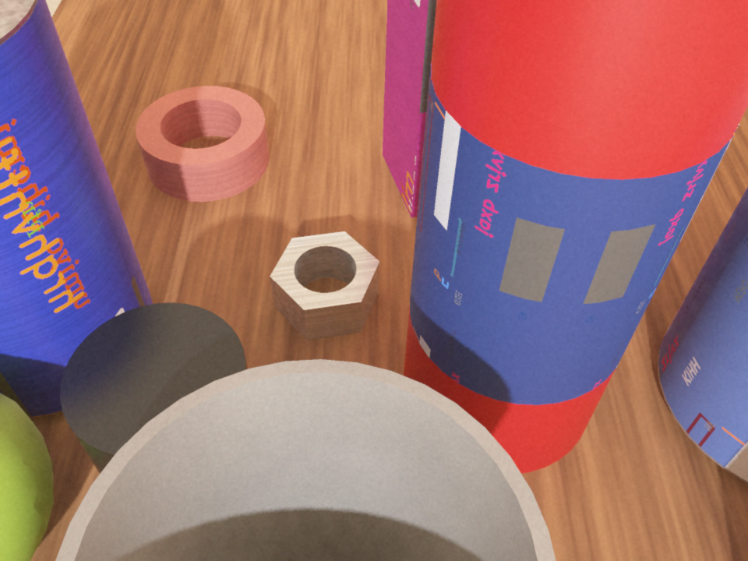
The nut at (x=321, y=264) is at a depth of 250 mm.
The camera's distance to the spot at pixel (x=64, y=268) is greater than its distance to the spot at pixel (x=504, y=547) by 53 mm.
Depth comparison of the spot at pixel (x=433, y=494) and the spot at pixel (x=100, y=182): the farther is the spot at pixel (x=100, y=182).
